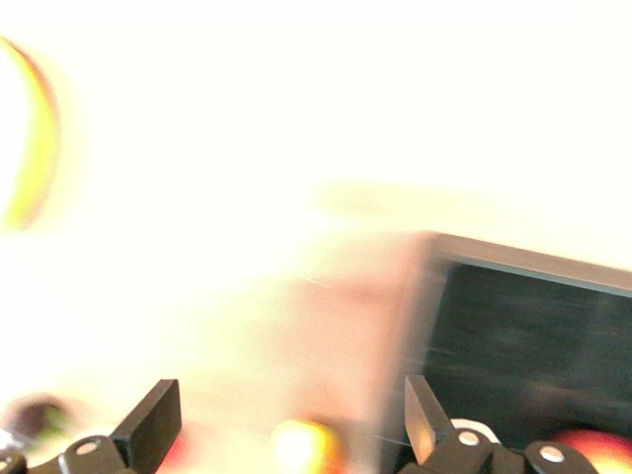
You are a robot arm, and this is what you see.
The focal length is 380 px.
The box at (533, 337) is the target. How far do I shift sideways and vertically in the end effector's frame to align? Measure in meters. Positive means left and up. -0.200, -0.038
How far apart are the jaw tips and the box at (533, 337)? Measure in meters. 0.264
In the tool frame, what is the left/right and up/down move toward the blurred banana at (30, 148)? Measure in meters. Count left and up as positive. +0.258, +0.131
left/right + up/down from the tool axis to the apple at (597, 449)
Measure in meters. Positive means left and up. -0.246, -0.128
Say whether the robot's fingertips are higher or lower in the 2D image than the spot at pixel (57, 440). higher
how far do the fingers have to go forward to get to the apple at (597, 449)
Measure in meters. 0.148
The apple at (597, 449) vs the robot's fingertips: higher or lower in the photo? lower
